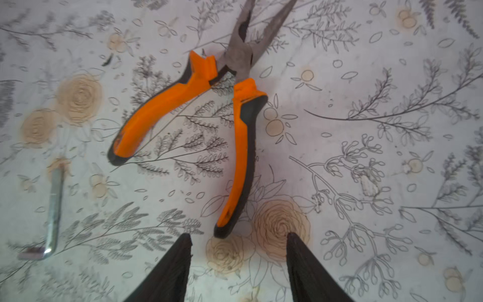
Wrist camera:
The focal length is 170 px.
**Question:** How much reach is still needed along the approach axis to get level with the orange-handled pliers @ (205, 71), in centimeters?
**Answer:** I'd say 5.6 cm.

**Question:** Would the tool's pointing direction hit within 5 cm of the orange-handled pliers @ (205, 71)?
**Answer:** no

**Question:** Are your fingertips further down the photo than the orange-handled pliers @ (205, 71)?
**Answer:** Yes.

